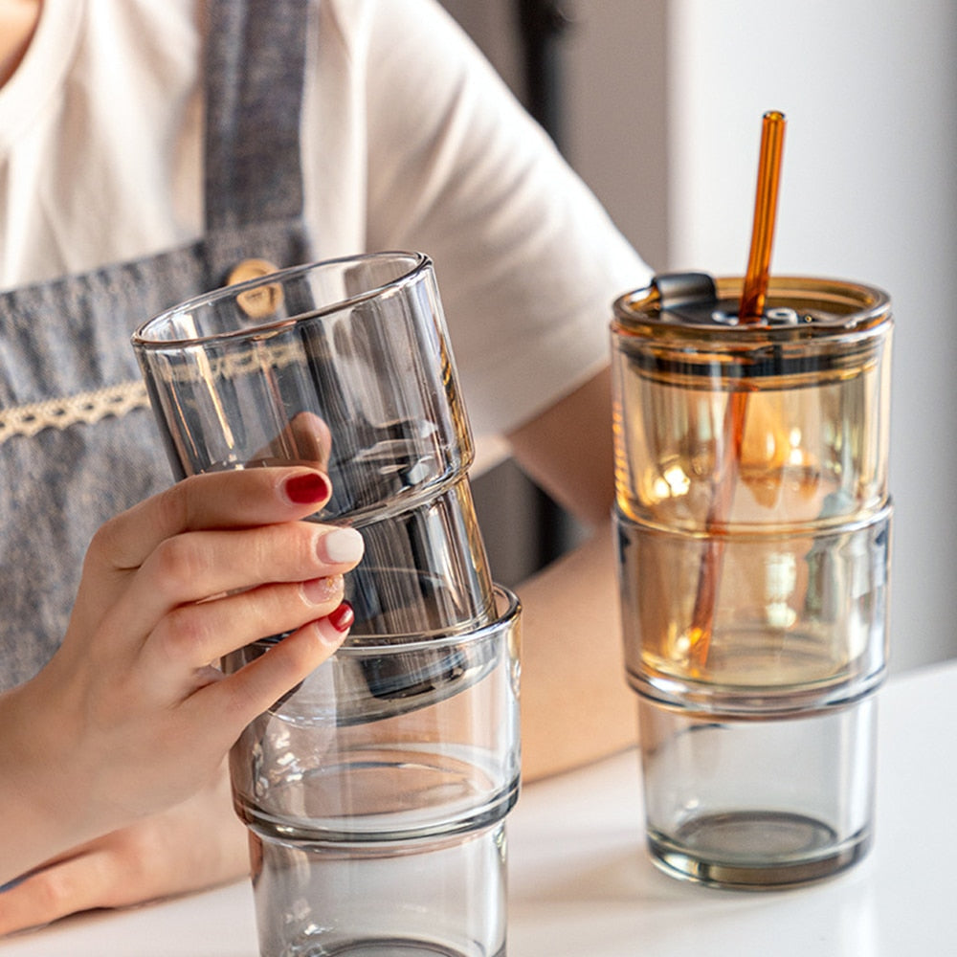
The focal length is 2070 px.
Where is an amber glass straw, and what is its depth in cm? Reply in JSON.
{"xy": [738, 398], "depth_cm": 60.6}
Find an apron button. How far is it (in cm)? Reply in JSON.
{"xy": [259, 295], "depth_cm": 59.3}
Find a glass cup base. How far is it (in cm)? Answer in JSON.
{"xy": [770, 843], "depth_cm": 63.8}
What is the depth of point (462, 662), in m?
0.562
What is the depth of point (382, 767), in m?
0.559
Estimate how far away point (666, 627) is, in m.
0.644
